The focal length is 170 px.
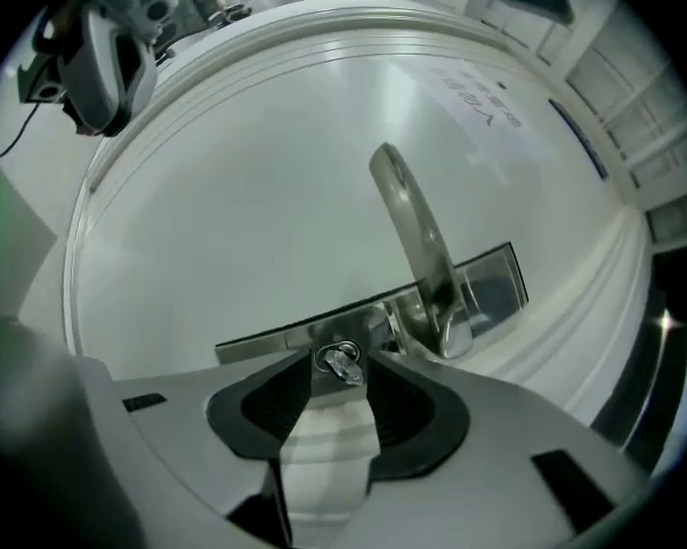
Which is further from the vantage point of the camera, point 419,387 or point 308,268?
point 308,268

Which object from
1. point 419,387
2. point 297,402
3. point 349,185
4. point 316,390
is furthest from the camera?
point 349,185

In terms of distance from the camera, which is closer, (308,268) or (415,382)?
(415,382)

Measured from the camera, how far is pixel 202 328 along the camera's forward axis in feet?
0.524

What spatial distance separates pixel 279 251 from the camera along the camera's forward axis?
16.4 cm

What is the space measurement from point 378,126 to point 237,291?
25.7 cm

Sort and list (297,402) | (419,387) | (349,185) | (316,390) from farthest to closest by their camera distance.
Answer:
(349,185)
(316,390)
(297,402)
(419,387)

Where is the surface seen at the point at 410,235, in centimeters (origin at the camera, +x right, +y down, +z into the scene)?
(3.9, -2.2, 9.6)

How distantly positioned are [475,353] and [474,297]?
0.055 meters

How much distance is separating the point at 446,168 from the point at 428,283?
161 mm

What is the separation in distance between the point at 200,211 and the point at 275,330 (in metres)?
0.182

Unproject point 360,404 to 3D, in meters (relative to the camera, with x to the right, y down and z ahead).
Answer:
(0.016, 0.118, 0.136)

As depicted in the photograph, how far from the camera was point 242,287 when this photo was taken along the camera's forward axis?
0.533 ft

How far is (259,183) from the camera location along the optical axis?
0.173 metres

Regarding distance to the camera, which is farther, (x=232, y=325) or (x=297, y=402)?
(x=232, y=325)

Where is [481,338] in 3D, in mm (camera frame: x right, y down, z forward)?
(135, 64, 140)

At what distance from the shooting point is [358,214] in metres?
0.163

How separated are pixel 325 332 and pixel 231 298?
0.107 m

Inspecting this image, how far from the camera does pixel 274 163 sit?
6.88 inches

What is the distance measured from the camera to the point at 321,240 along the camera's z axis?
0.163m

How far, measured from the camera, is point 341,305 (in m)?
0.155

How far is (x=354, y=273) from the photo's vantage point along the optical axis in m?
0.158

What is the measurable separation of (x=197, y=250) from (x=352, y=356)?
0.211 metres
